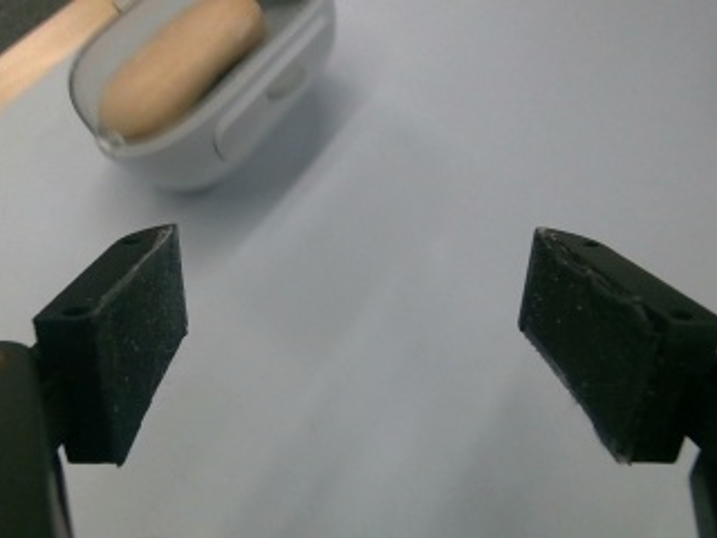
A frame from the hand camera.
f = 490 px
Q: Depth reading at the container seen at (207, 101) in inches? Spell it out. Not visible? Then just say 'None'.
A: Eight inches.
